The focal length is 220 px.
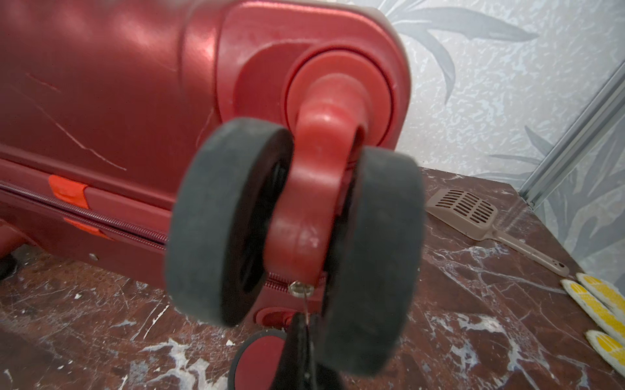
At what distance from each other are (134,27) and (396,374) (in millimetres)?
301

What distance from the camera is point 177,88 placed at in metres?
0.103

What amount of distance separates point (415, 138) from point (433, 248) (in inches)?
10.38

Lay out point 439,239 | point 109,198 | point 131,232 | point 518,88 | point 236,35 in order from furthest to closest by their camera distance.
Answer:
point 518,88 > point 439,239 > point 131,232 > point 109,198 > point 236,35

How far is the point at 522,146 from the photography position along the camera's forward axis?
1.505 ft

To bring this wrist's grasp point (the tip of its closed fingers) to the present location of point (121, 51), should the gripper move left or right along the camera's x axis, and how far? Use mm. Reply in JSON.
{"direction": "left", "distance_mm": 85}

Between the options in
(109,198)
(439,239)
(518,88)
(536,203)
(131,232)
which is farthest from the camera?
(536,203)

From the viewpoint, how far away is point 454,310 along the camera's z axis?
0.259 meters

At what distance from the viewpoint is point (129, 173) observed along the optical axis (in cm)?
13.1

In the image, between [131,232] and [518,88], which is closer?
[131,232]

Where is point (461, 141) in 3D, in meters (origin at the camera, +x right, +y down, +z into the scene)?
(0.341, -0.112, 0.479)

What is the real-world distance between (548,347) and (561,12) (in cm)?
46.0

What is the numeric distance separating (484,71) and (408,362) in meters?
0.477

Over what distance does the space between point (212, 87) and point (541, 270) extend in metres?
0.462

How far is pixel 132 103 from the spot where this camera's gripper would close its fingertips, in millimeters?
129

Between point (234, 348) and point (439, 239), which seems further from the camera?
point (439, 239)

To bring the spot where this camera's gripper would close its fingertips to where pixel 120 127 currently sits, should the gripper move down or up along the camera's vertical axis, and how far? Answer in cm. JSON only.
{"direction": "up", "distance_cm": 8.5}

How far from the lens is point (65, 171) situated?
5.59 inches

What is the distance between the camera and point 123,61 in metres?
0.102

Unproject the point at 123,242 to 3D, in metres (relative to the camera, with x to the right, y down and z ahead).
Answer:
(-0.150, 0.035, 0.182)

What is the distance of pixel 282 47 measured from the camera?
0.093 m

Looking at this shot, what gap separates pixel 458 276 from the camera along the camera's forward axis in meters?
0.294

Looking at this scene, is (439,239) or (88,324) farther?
(439,239)

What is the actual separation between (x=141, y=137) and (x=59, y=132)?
0.058 metres

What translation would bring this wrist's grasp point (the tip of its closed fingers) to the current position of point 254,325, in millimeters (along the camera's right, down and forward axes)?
(-53, 72, 130)

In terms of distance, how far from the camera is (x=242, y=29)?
0.094m

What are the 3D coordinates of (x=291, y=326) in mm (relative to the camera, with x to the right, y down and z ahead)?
(-5, 46, 83)
